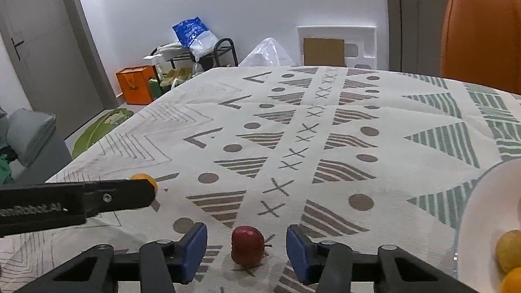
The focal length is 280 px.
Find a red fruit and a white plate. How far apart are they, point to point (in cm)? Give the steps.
Red fruit: at (248, 244), depth ≈ 16.7 cm
White plate: at (479, 214), depth ≈ 12.3 cm
Difference in the image plane ≈ 13.9 cm
Depth difference = 16.7 − 12.3 = 4.4 cm
Total distance = √(difference in the image plane² + depth difference²) = √(13.9² + 4.4²) = 14.6 cm
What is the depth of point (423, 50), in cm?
121.6
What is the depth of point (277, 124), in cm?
29.8
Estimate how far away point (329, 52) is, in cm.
146.4
